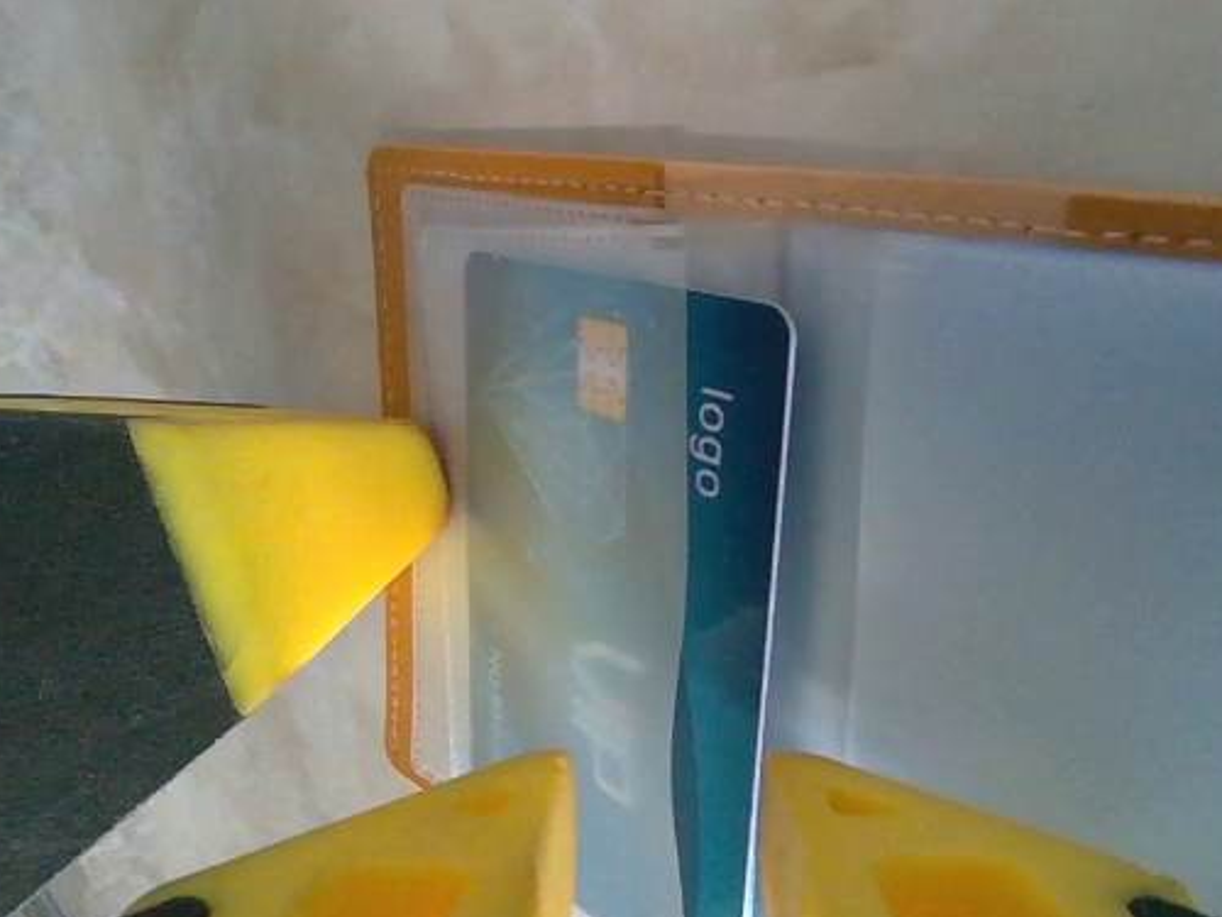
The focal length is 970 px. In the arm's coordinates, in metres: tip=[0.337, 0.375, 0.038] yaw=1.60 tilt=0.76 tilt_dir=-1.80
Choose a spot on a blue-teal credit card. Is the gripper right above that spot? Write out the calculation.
Blue-teal credit card: at (617, 573)
Going straight down, the gripper lands at: (766, 732)
Offset right in the image ~ -0.023 m
Offset up in the image ~ 0.012 m
Image right, in the arm's axes = (cos(yaw), sin(yaw)) = (cos(1.60), sin(1.60)) = (-0.029, 1.000)
Image up, in the arm's axes = (-sin(yaw), cos(yaw)) = (-1.000, -0.029)
Move = offset right * image right + offset up * image up = -0.023 * (-0.029, 1.000) + 0.012 * (-1.000, -0.029) = (-0.011, -0.023) m
New position = tip + move = (0.337, 0.375) + (-0.011, -0.023) = (0.326, 0.352) m
Length of the move = sqrt((-0.011)**2 + (-0.023)**2) = 0.025 m
Lined up (within 0.02 m)? 0.025 >= 0.02, so no
